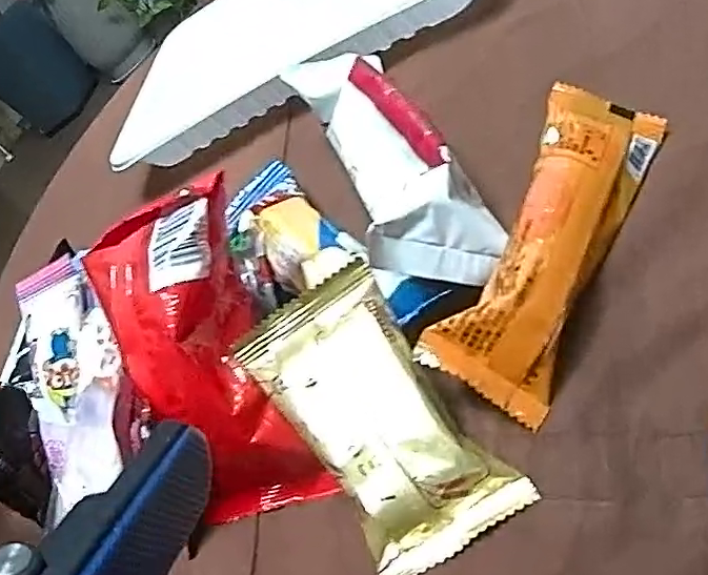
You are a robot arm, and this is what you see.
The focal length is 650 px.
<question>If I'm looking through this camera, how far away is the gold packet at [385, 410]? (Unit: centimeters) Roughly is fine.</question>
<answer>~18 centimeters</answer>
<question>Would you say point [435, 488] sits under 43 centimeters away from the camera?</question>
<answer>Yes</answer>
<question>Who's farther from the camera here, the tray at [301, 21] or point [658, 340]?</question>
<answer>The tray at [301, 21]</answer>
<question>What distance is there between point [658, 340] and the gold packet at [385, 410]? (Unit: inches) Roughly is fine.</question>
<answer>~3 inches</answer>
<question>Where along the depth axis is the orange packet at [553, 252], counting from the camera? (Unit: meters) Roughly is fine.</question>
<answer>~0.18 meters</answer>
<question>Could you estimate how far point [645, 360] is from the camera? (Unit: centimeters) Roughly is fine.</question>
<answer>~16 centimeters</answer>
